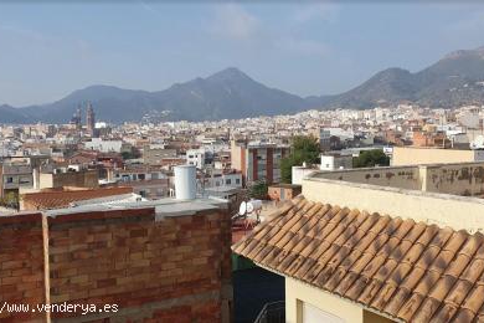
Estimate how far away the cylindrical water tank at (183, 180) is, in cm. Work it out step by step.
Endpoints: (184, 164), (185, 200)
Real size ≈ 37.1 cm
Apparent size = √((185 - 184)² + (200 - 164)²) = 36 px
Focal length ≈ 550 px
Depth = focal length × real size / apparent size = 550 × 37.1 / 36 = 566.8 cm
